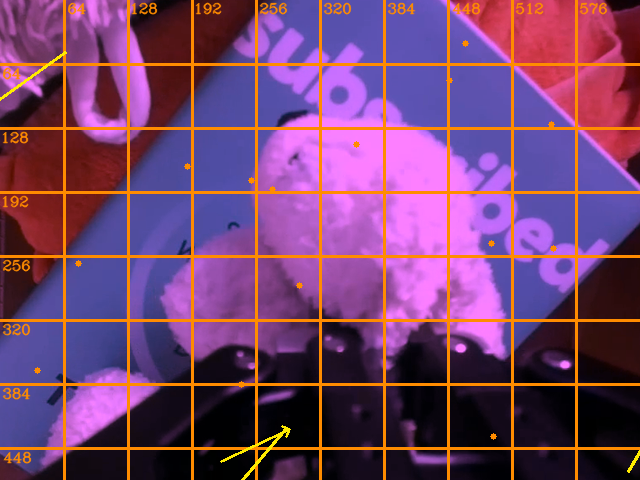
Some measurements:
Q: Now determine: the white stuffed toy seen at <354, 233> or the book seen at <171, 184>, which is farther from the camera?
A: Depth comparison of the white stuffed toy seen at <354, 233> and the book seen at <171, 184>: the farther is the book.
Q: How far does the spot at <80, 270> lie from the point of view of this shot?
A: Relative to the camera, the spot at <80, 270> sits at a depth of 22.3 cm.
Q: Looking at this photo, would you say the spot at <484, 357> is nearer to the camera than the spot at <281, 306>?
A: Yes
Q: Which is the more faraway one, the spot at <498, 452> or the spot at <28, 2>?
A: Of the spot at <498, 452> and the spot at <28, 2>, the one sitting further away is the spot at <28, 2>.
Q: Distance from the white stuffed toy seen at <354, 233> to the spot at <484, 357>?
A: The 3D distance between the spot at <484, 357> and the white stuffed toy seen at <354, 233> comes to 3.8 cm.
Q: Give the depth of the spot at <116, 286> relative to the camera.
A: From the viewpoint of this photo, the spot at <116, 286> is 22.6 cm away.
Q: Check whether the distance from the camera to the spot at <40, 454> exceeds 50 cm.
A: No
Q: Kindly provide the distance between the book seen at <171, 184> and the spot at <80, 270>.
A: Straight-line distance, the book seen at <171, 184> to the spot at <80, 270>: 4.8 cm.
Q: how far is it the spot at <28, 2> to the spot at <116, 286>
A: From the spot at <28, 2> to the spot at <116, 286> it is 10.7 cm.
